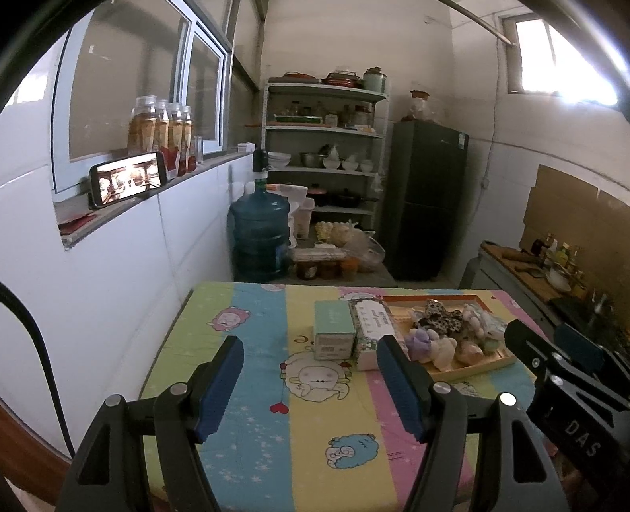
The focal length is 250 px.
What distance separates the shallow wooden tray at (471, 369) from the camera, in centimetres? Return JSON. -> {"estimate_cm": 33.9}
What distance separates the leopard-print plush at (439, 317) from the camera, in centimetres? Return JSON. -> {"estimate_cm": 42.5}
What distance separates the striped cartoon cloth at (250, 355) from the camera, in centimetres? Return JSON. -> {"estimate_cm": 39.3}
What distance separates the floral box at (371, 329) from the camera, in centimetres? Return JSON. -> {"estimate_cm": 39.2}
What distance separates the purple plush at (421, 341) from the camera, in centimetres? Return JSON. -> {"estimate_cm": 38.1}
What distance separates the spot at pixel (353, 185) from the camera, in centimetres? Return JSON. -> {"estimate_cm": 223.4}
